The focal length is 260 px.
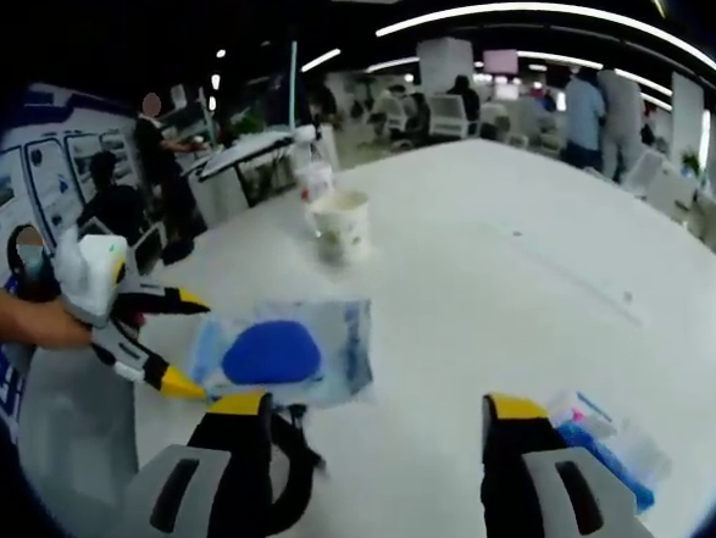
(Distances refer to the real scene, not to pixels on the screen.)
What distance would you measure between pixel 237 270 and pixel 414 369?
1.040 feet

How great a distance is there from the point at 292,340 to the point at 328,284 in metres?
0.095

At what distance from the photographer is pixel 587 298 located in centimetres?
21.7

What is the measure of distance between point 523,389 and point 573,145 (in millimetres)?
2509

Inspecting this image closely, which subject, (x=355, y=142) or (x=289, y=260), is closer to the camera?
(x=289, y=260)

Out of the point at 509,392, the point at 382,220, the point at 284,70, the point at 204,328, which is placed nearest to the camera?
the point at 509,392

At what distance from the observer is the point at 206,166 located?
568 mm

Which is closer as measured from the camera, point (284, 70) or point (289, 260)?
point (289, 260)

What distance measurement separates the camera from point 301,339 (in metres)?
0.244

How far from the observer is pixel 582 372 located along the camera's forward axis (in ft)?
0.514

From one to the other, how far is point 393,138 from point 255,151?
12.212 ft

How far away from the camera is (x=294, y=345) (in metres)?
0.240

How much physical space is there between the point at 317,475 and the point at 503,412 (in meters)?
0.152

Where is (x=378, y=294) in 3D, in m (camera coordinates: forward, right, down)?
(0.290, 0.023, 0.029)

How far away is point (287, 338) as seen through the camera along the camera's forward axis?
0.249 meters

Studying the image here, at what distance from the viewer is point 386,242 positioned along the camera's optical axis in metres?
0.372

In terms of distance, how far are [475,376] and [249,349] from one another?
221 millimetres

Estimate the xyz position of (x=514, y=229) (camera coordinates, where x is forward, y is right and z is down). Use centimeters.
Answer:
(34.7, 24.1, -6.4)

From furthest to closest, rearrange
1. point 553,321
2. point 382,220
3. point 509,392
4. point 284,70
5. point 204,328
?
1. point 284,70
2. point 382,220
3. point 204,328
4. point 553,321
5. point 509,392

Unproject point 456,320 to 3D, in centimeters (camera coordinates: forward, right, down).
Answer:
(24.1, 9.8, 5.1)

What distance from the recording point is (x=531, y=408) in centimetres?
7.4

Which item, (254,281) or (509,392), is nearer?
(509,392)

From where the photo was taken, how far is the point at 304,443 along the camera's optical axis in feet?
0.539
